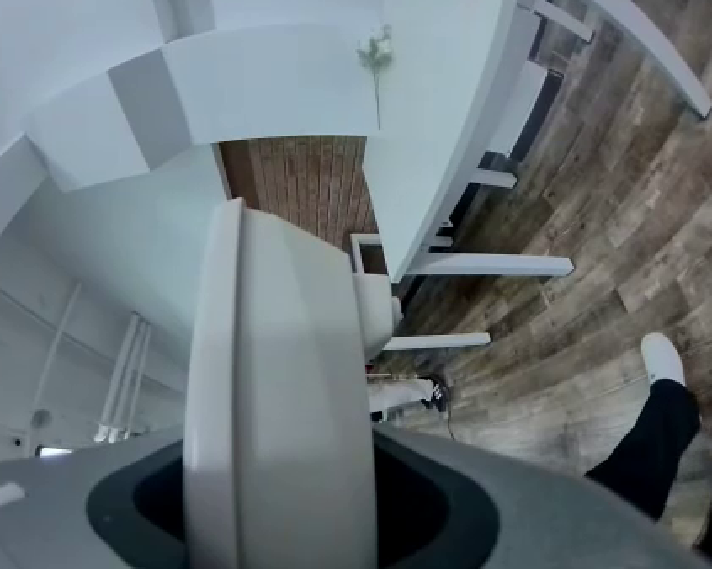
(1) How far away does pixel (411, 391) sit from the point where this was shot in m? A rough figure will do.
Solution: 1.84 m or so.
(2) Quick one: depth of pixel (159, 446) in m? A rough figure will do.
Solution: I'd say 0.05 m.
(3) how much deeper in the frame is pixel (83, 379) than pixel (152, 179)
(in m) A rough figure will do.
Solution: About 0.45 m.
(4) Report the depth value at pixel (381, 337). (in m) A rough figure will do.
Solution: Pixel (381, 337) sits about 0.10 m away.
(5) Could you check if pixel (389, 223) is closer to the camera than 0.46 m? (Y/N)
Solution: N
